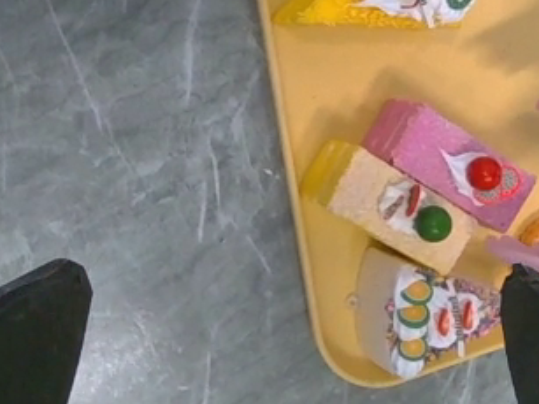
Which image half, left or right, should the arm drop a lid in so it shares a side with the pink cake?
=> Right.
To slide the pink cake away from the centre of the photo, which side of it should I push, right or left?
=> Left.
